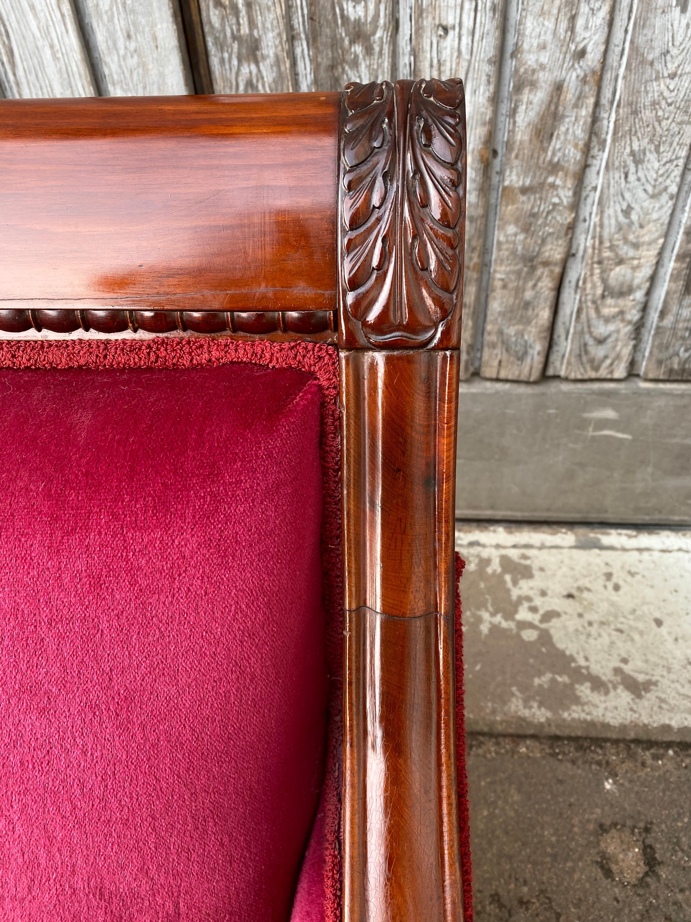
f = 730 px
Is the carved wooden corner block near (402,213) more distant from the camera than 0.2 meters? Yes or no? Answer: yes
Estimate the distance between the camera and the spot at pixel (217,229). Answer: It's 0.366 meters away.
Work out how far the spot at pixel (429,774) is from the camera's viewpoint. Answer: That's 0.381 meters.
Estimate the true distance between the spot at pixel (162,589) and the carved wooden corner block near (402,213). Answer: About 0.214 meters.
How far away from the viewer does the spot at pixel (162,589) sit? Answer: It's 0.347 meters away.
